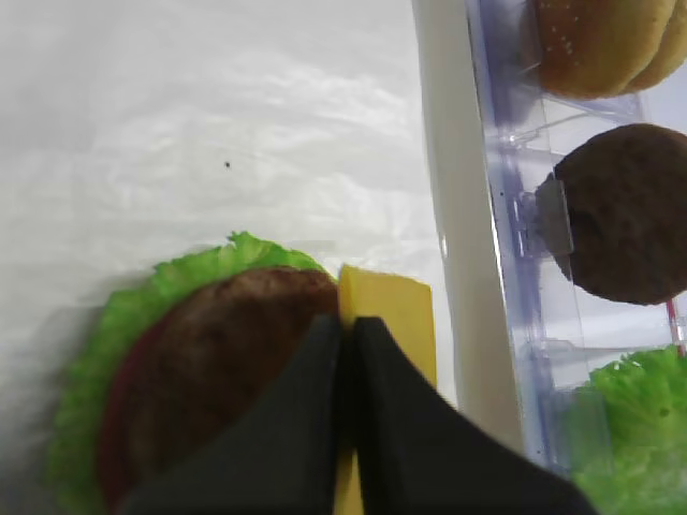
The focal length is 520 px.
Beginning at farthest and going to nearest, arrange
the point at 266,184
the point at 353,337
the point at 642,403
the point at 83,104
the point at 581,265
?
1. the point at 581,265
2. the point at 642,403
3. the point at 266,184
4. the point at 83,104
5. the point at 353,337

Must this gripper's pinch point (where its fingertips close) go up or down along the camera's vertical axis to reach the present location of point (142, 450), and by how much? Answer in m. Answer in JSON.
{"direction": "down", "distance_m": 0.025}

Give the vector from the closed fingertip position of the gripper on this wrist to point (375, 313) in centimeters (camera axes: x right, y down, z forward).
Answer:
(0.7, -0.7, 1.3)

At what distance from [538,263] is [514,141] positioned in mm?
72

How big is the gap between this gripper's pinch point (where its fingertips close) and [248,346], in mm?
37

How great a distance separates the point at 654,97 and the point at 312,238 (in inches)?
14.30

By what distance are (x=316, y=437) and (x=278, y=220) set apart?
0.14m

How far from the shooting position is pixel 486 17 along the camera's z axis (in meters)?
0.32

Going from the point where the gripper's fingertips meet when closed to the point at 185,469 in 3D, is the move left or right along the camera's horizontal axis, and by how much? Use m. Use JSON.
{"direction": "left", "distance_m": 0.020}

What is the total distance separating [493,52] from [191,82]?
19.7 centimetres

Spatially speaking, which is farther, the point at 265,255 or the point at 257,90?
the point at 257,90

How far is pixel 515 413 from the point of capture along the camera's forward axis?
0.789 feet

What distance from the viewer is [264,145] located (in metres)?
0.21

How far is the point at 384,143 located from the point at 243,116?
7.1 centimetres

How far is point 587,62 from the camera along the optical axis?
271mm

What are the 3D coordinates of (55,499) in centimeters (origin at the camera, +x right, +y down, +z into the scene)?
(-8.2, 7.5, 14.9)

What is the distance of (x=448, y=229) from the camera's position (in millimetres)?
259

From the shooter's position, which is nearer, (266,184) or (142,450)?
(142,450)

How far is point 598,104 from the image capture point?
14.44 inches

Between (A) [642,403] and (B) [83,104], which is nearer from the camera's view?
(B) [83,104]

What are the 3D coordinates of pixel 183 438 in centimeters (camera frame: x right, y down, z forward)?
(-4.0, 5.0, 13.0)

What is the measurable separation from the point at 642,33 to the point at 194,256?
0.23m

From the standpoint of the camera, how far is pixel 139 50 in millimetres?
189

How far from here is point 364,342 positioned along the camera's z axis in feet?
0.33

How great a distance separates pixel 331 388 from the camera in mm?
86

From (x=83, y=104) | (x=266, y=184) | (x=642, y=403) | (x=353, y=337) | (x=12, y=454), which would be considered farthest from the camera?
(x=642, y=403)

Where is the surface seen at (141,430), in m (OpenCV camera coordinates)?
(-0.050, 0.048, 0.129)
